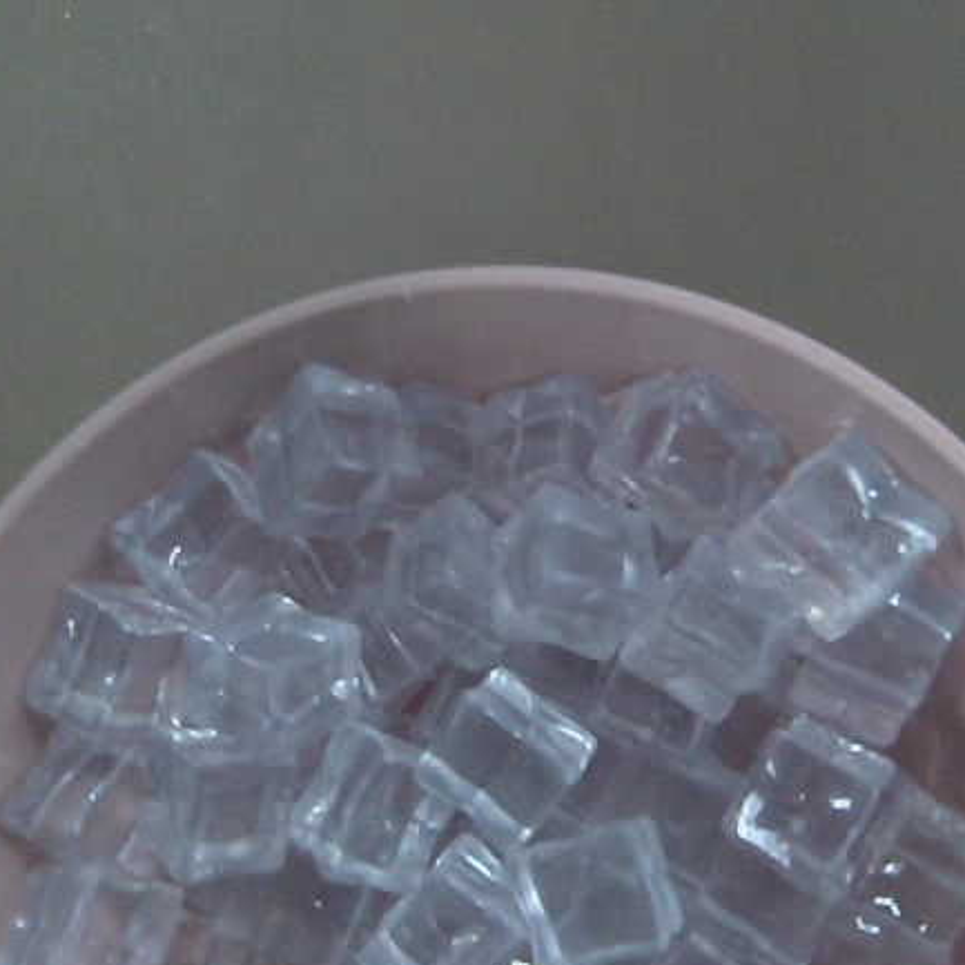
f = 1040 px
How far is the ice seen at (843, 533) from where the picture was taken in cm? Round it.
17 cm

teleop here, will the ice seen at (843, 533) fit between the pads at 1.2 cm open?
No

